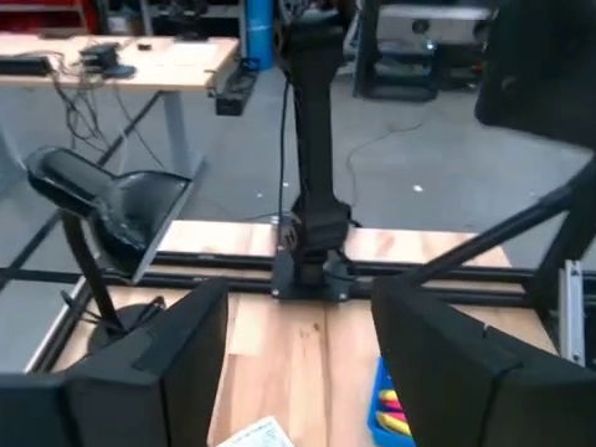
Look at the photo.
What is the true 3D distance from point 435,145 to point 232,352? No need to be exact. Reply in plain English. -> Point 232,352 lies at a distance from point 435,145 of about 264 cm.
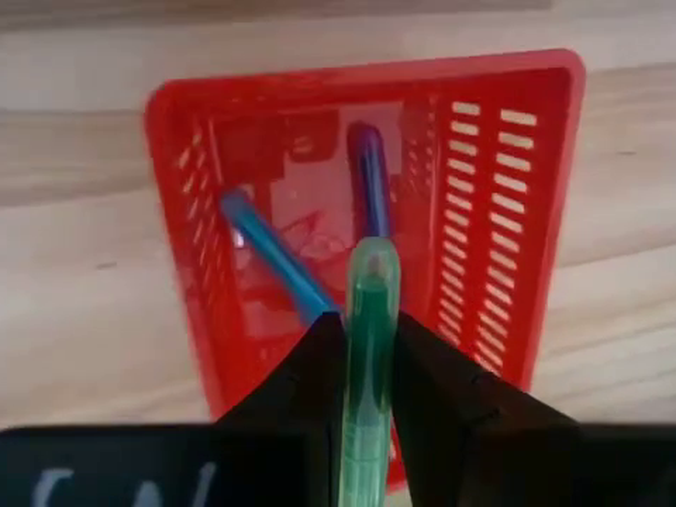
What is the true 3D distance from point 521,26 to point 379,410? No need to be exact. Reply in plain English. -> Point 379,410 lies at a distance from point 521,26 of about 15 cm.
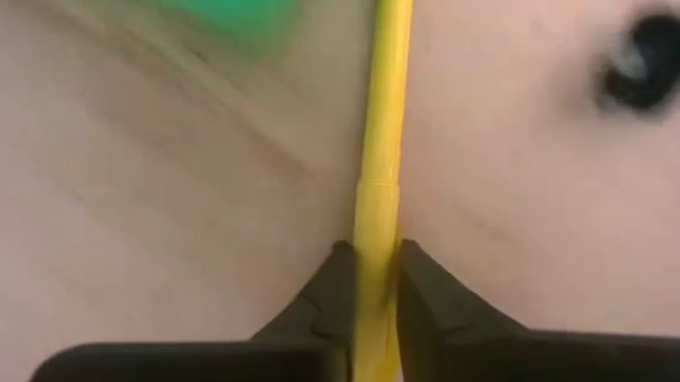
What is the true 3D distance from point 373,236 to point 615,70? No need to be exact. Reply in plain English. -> Point 615,70 lies at a distance from point 373,236 of about 8 cm.
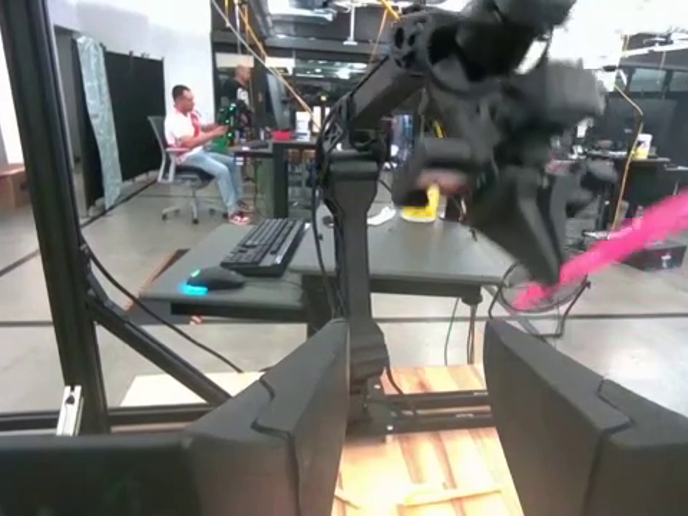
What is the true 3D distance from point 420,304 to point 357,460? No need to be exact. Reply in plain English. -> Point 357,460 lies at a distance from point 420,304 of about 263 cm.
